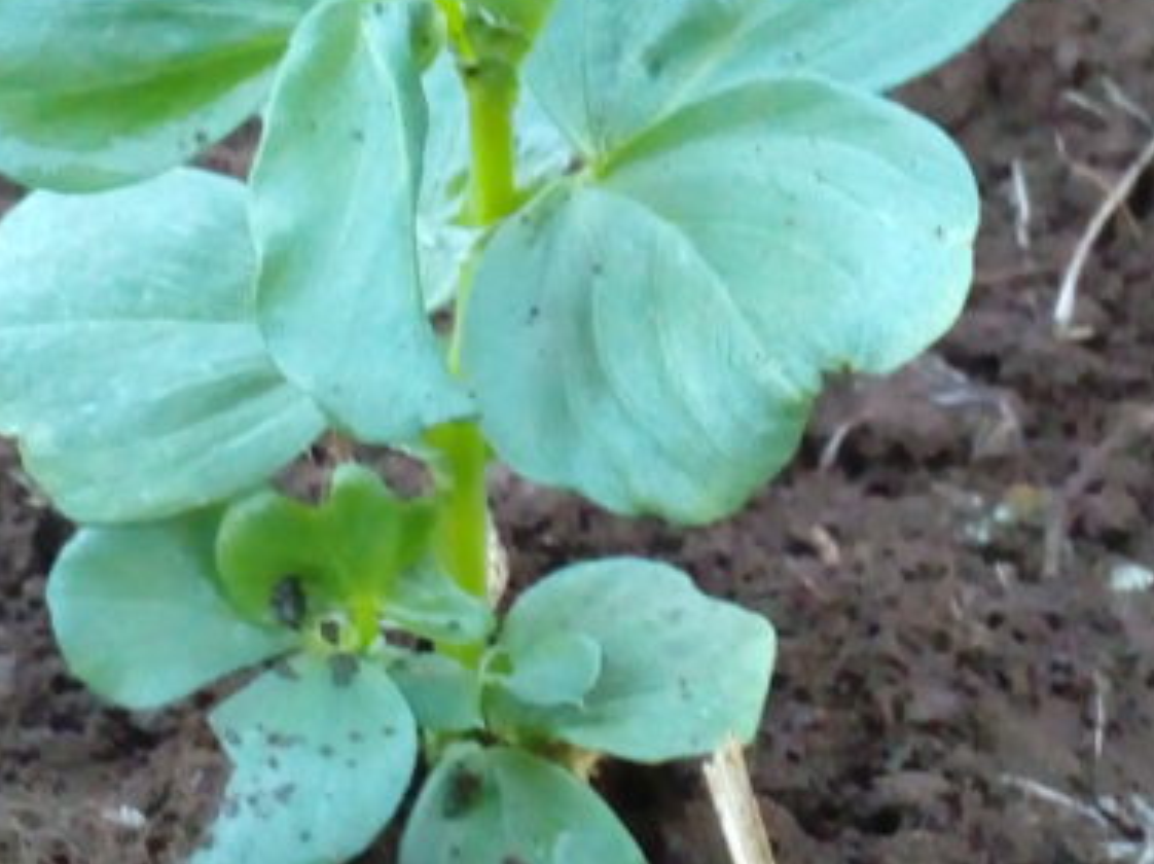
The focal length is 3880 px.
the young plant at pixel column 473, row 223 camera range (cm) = 50.0
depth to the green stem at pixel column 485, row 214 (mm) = 497
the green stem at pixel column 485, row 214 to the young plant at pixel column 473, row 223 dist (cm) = 0.3
